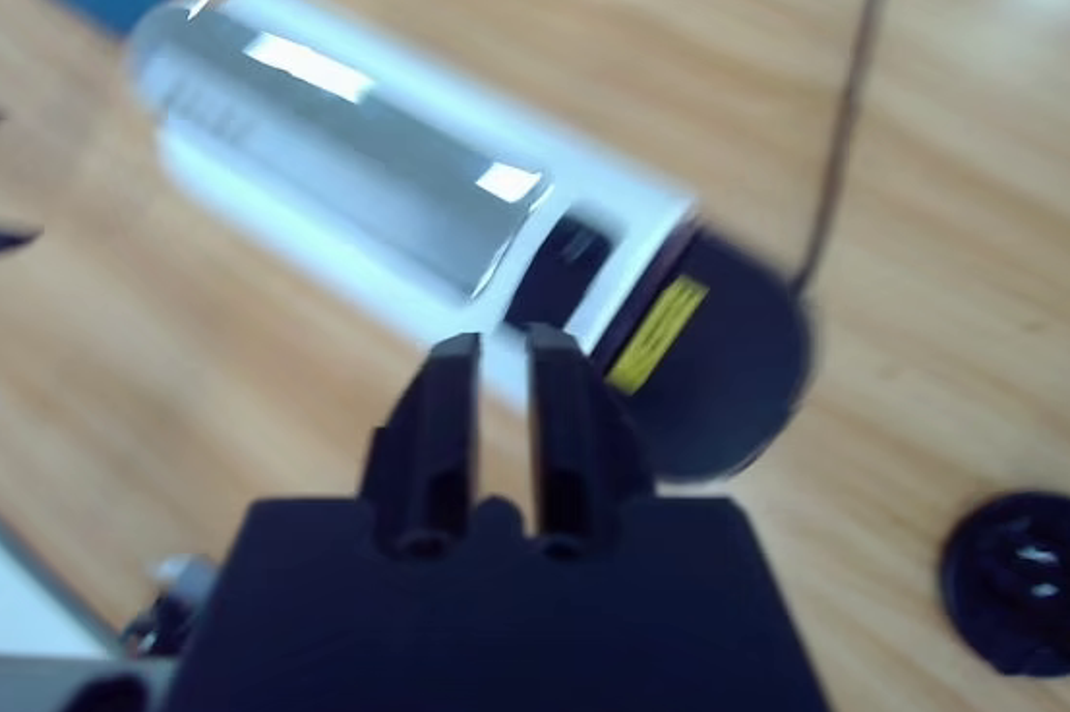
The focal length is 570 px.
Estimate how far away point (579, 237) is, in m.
0.185
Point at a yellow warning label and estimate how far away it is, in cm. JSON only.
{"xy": [682, 296], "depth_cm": 22.9}
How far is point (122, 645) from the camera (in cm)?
48.0
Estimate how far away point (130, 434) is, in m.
0.491
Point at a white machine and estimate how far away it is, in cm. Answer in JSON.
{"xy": [445, 206], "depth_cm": 19.2}
